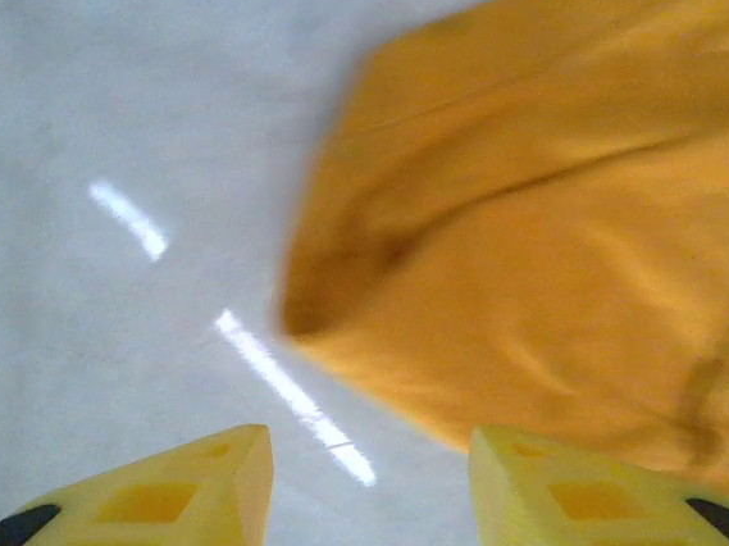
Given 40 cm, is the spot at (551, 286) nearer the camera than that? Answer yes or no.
yes

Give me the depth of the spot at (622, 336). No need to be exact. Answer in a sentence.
The spot at (622, 336) lies at roughly 17 cm from the camera.

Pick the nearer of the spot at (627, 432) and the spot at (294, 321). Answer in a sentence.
Depth-wise, of the spot at (627, 432) and the spot at (294, 321), the nearer is the spot at (294, 321).

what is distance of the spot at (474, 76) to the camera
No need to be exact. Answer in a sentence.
Measured from the camera, the spot at (474, 76) is 13 cm away.

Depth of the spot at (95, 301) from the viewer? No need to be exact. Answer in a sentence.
The depth of the spot at (95, 301) is 16 cm.

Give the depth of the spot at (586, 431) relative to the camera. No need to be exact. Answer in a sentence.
Along the camera's viewing axis, the spot at (586, 431) is 18 cm out.

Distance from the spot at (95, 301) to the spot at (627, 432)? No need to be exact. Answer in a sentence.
Measured point to point, the spot at (627, 432) and the spot at (95, 301) are 19 cm apart.

